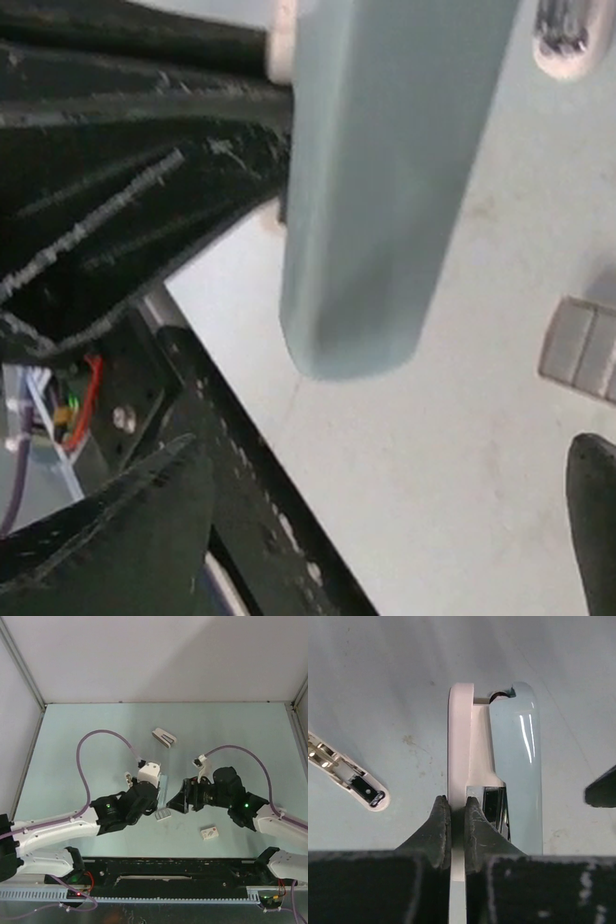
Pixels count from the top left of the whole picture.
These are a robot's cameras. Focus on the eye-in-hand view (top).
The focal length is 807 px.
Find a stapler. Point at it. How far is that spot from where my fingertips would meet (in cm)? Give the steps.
Where the fingertips would meet: at (385, 453), depth ≈ 14.9 cm
Stapler: at (396, 131), depth ≈ 12.3 cm
Forward = object depth − fingertip depth = 12.3 − 14.9 = -2.6 cm
Right of the fingertips ≈ 0.2 cm
Down from the fingertips ≈ -5.2 cm
Distance = √(forward² + right² + down²) = √((-2.6)² + 0.2² + (-5.2)²) = 5.8 cm
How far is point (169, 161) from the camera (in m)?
0.15
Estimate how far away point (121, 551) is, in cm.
10.1
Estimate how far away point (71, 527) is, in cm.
9.9
